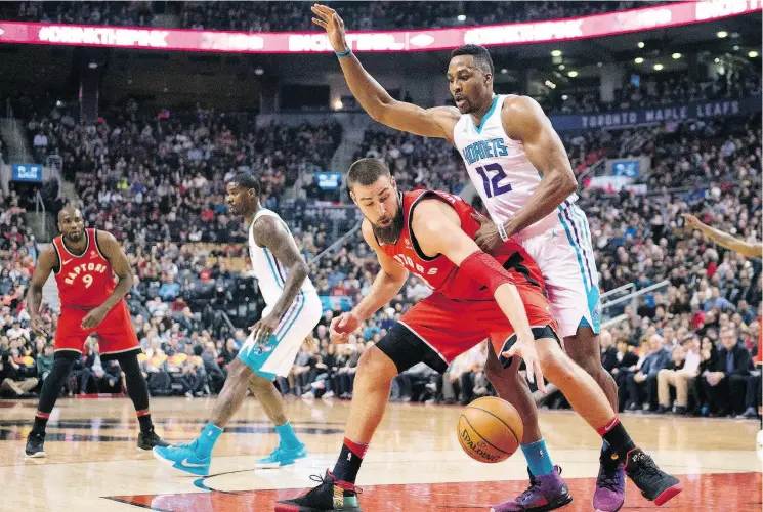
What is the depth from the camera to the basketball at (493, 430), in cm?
407.8
